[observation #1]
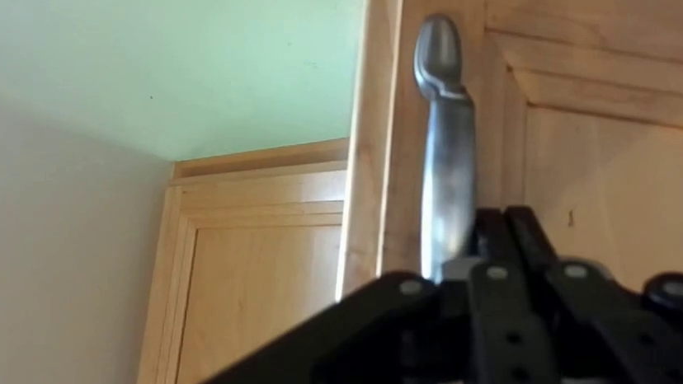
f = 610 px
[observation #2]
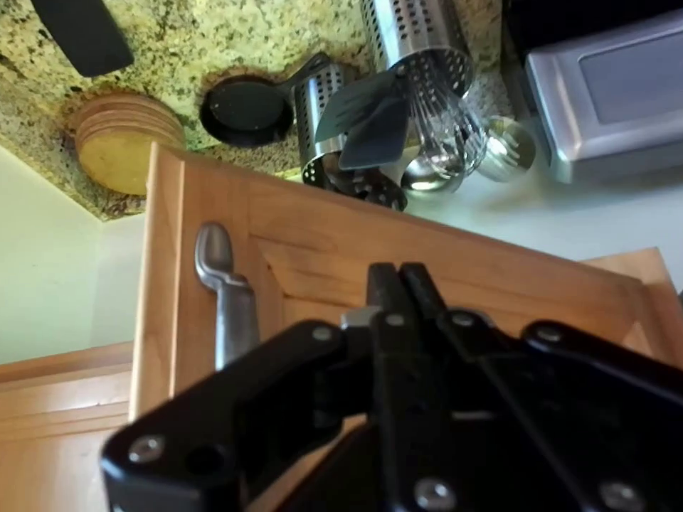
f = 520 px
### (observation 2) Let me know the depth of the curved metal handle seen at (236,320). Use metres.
0.163 m

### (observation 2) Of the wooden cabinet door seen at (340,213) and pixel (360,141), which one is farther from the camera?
pixel (360,141)

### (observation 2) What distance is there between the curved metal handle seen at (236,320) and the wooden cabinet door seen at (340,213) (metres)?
0.099 m

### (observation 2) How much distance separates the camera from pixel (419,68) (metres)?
0.659 m

